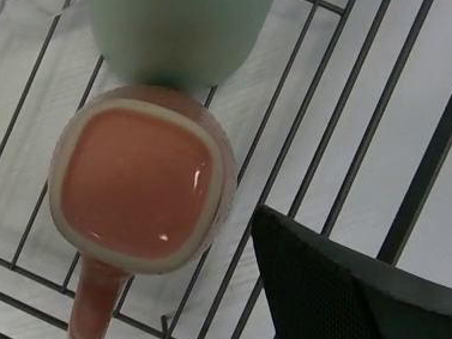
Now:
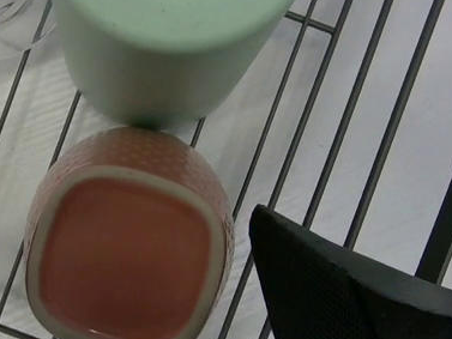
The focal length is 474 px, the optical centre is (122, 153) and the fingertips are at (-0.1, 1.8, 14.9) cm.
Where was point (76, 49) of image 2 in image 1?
out of view
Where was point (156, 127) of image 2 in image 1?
[171, 86]
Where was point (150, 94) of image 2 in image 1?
[165, 44]
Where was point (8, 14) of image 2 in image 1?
out of view
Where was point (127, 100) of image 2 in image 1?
[145, 52]
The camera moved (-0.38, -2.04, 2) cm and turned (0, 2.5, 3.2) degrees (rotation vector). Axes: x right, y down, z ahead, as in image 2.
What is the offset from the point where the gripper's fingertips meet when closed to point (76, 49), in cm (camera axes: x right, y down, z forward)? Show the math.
In image 1: out of view, so can't triangulate
Depth by eye: about 13.2 cm
Right of the camera = (x - centre x) * depth / focal length = (76 - 122) * 13.2 / 474 = -1.3 cm
Down from the camera = (y - centre y) * depth / focal length = (49 - 153) * 13.2 / 474 = -2.9 cm
From the fingertips = (right, down, depth) - fingertips = (-1.3, -2.9, 13.2) - (-0.1, 1.8, 14.9) = (-1.2, -4.7, -1.7) cm
Would closing now pinch that exact spot? no
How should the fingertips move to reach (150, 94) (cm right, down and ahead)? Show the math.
In image 1: (165, 44)
Lens distortion: small
Corrected for the turn = (165, 44) rotated by (0, -2.5, -3.2) degrees = (138, 43)
Shift in y = 43 - 94 = -51 px
Pixels from centre = 43 - 153 = -110 px
Depth = (focal length * move down - pixels from centre * move ahead) / shift = (474 * (-2.04) - (-110) * 2) / (-51) = (-966.96 - (-220)) / (-51) = -746.96 / (-51) = 14.6 cm
Right of the camera = (x - centre x) * depth / focal length = (150 - 122) * 14.6 / 474 = 0.9 cm
Down from the camera = (y - centre y) * depth / focal length = (94 - 153) * 14.6 / 474 = -1.8 cm
From the fingertips = (right, down, depth) - fingertips = (0.9, -1.8, 14.6) - (-0.1, 1.8, 14.9) = (1.0, -3.6, -0.3) cm
Would closing now pinch that exact spot? no
